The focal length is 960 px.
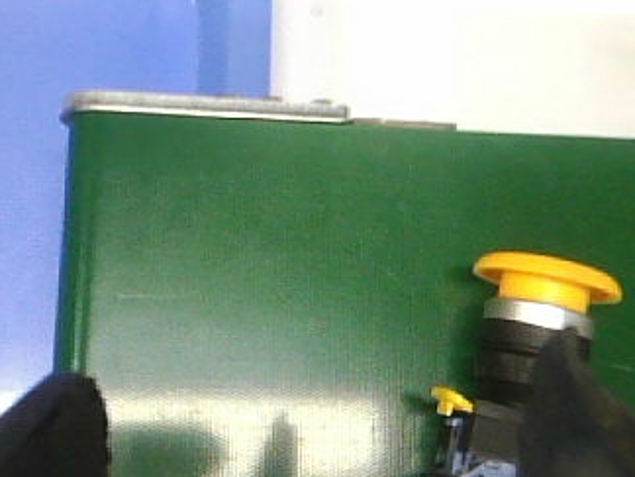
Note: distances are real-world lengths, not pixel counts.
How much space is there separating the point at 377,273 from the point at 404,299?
10mm

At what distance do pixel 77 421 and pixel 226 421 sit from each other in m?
0.146

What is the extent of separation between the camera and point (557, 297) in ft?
0.820

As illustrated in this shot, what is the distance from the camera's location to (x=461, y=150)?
280 mm

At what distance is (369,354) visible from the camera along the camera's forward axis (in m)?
0.264

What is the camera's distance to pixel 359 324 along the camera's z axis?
265 mm

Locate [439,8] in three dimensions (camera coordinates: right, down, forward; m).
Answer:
(0.046, -0.087, 0.361)

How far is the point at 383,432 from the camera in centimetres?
26.0

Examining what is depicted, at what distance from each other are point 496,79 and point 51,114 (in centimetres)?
16.1

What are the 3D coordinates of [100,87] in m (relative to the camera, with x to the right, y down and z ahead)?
(-0.075, -0.053, 0.334)

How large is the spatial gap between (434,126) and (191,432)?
0.364ft

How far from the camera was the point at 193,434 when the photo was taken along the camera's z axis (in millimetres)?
253

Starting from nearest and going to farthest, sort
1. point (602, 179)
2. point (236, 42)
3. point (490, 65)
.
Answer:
point (602, 179)
point (236, 42)
point (490, 65)

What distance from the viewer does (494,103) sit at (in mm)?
354

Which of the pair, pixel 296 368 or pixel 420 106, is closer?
pixel 296 368

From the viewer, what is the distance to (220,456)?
0.829ft

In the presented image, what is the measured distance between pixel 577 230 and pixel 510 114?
8.6cm

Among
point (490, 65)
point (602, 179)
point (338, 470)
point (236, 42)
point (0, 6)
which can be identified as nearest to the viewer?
point (338, 470)

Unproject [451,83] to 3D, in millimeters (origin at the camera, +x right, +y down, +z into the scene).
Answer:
(50, -57, 354)

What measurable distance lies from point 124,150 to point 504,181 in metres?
0.109

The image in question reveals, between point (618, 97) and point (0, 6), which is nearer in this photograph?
point (0, 6)

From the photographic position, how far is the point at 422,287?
270 mm

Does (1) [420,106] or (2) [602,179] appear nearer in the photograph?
(2) [602,179]
